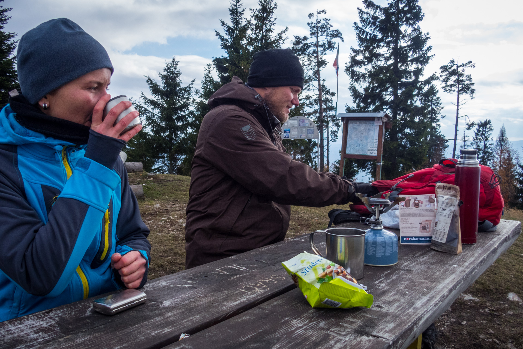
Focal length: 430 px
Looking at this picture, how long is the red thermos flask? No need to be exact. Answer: 0.3 meters.
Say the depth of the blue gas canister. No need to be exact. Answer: 1.2 meters.
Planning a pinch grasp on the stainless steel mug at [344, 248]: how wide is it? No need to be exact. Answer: 0.1 meters.
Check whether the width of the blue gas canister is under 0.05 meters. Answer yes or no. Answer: No.
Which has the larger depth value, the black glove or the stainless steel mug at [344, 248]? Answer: The black glove.
